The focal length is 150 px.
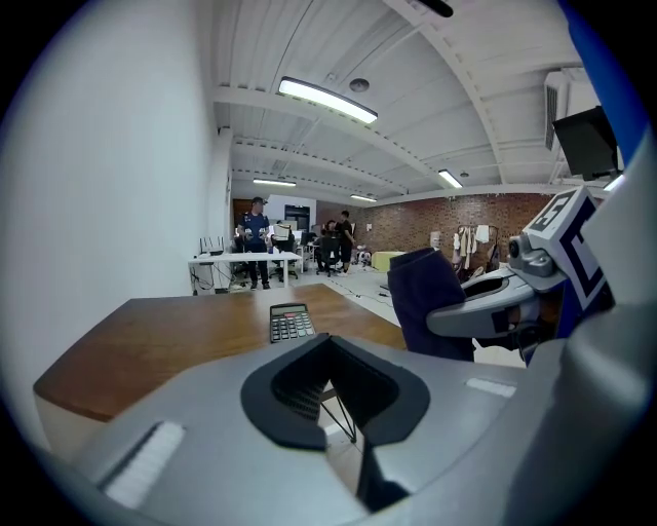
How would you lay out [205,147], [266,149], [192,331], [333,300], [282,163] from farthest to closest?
[282,163] → [266,149] → [205,147] → [333,300] → [192,331]

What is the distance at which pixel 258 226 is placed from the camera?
2487 millimetres

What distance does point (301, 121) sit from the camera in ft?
6.636

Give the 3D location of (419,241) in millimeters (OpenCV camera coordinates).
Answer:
(3092, -671, 4726)

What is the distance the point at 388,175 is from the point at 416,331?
16.382ft

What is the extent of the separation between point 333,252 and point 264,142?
9.473 ft

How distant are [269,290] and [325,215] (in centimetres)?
583.9

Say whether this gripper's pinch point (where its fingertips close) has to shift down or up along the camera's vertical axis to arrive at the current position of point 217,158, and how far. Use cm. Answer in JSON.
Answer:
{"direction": "up", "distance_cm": 172.5}

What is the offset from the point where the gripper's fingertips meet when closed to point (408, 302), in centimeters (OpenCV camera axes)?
(7.5, -1.2, 3.6)

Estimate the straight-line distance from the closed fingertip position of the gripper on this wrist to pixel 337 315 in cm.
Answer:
43.9

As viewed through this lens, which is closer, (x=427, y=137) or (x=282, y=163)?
(x=427, y=137)

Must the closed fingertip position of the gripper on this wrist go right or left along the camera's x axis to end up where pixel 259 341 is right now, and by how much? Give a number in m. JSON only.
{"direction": "left", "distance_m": 0.184}

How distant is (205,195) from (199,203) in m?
0.340

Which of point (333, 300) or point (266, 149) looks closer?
point (333, 300)

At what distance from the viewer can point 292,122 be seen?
6.686 feet

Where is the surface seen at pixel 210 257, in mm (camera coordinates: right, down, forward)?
(-1317, -52, 1526)

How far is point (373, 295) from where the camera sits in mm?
2675

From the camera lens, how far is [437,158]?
2697 mm

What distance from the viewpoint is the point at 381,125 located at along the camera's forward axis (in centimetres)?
202.1

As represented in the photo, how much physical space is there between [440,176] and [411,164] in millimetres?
1470

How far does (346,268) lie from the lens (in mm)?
3934

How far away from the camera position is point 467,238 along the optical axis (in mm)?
3117

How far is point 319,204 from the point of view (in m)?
5.957

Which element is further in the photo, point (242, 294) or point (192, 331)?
point (242, 294)

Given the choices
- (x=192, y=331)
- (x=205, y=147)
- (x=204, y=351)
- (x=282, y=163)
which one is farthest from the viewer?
(x=282, y=163)

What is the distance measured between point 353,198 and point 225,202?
4940mm

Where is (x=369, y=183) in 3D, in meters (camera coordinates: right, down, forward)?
(1.436, -2.684, 4.866)
